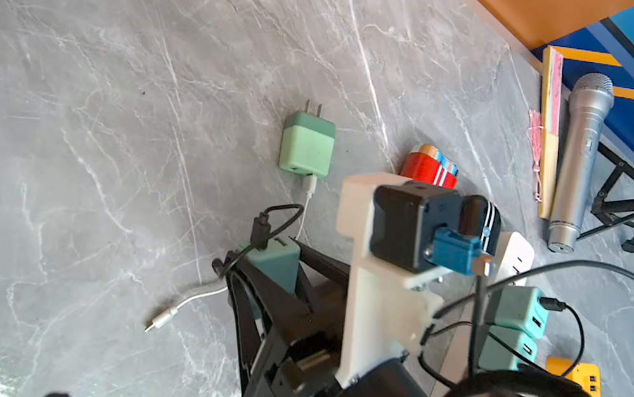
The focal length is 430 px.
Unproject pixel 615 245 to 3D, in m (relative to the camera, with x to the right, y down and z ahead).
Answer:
(0.406, 0.058, 0.628)

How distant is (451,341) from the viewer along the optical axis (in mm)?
456

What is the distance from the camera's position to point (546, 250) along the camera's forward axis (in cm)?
55.1

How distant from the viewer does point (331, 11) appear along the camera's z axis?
1.374 feet

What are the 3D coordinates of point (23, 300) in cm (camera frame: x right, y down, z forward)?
(-19.4, 6.2, 26.9)

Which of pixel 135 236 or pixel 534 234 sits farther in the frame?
pixel 534 234

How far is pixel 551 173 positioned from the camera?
0.558 m

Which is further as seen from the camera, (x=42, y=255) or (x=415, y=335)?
(x=42, y=255)

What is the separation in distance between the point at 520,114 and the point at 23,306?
1.824 ft

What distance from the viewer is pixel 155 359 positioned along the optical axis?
0.308 metres

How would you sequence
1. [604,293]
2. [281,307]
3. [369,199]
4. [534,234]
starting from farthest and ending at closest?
[604,293] → [534,234] → [281,307] → [369,199]

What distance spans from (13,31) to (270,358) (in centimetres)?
27.1

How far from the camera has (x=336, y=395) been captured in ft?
0.716

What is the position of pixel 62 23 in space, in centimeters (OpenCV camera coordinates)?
(-18.8, -12.1, 29.3)

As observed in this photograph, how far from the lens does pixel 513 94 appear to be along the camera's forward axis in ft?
1.809

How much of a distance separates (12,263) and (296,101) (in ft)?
0.824

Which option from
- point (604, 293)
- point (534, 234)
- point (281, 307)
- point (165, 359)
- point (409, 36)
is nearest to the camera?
point (281, 307)

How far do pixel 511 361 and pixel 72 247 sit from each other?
1.210 ft

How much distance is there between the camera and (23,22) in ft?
0.919

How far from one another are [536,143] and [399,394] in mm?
444

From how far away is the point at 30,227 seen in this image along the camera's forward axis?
0.274 m

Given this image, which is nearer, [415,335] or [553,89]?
[415,335]
